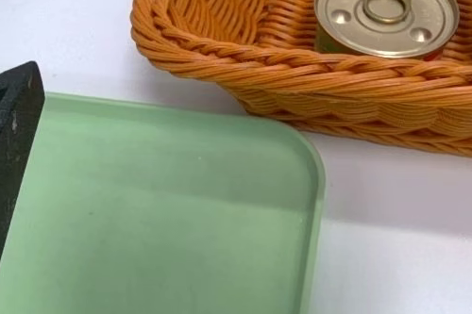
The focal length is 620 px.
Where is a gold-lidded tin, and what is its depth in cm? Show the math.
Pixel: (386, 8)
Endpoints: (314, 3), (458, 16)
Apparent size = √((458 - 314)² + (16 - 3)²) = 145 px
Physical size ≈ 6.6 cm
Distance = focal length · physical size / apparent size = 620 · 6.6 / 145 = 28.2 cm
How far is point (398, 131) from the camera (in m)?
0.28
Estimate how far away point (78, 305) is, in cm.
25.9
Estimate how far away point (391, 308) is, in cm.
24.9
